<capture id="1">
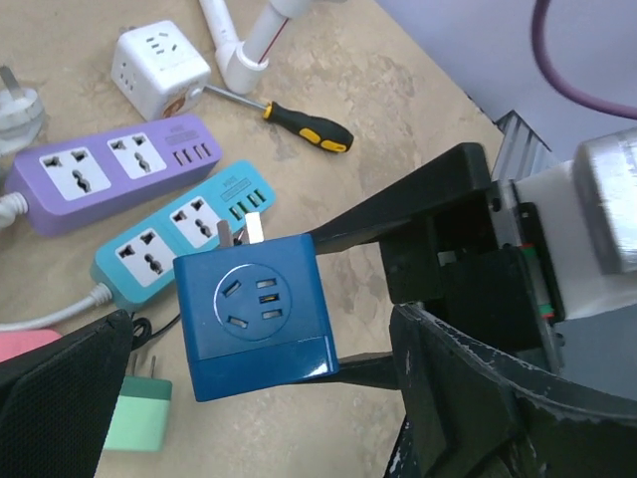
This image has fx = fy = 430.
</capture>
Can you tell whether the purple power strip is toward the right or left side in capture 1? left
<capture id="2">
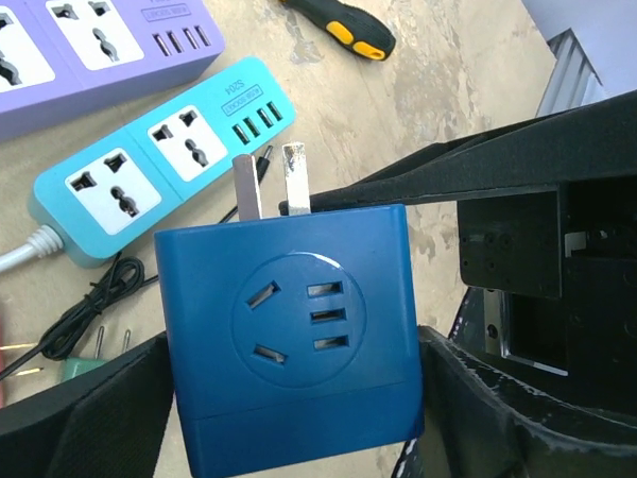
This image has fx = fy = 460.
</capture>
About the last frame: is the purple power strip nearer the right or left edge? left
